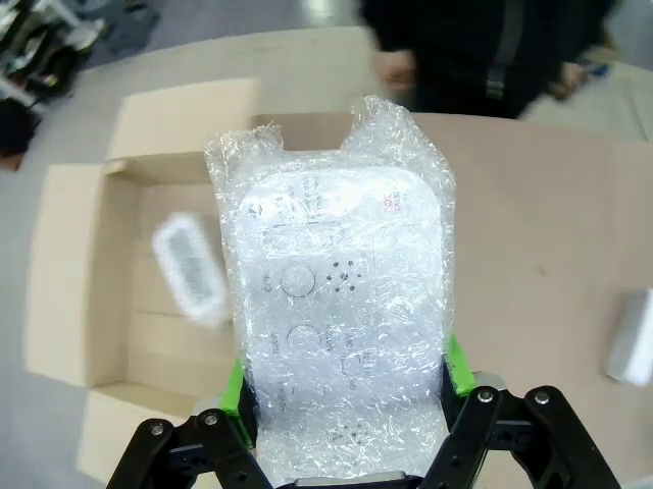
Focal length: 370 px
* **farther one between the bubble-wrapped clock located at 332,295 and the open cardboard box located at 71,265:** The open cardboard box.
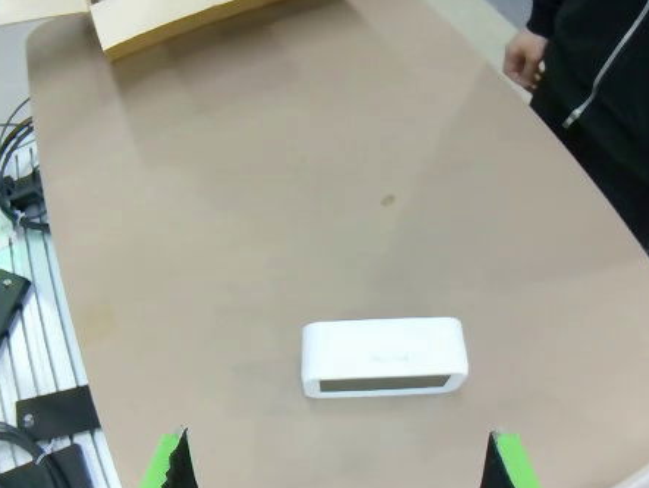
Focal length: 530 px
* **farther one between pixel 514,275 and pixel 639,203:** Pixel 639,203.
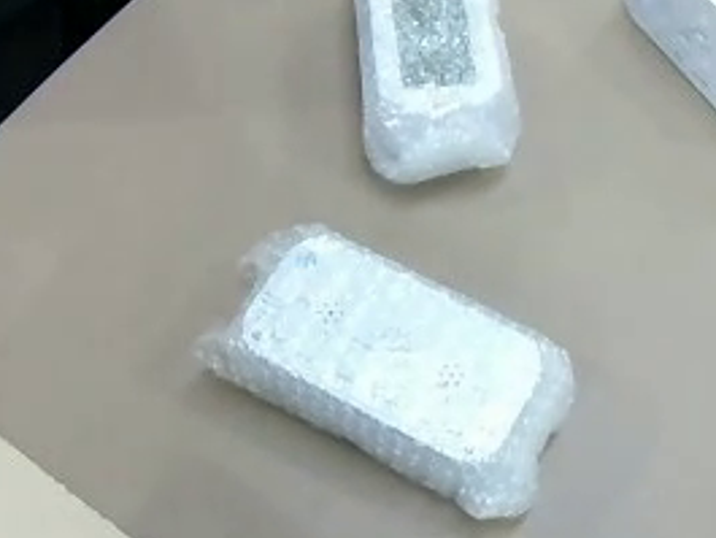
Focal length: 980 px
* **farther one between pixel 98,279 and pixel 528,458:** Pixel 98,279.
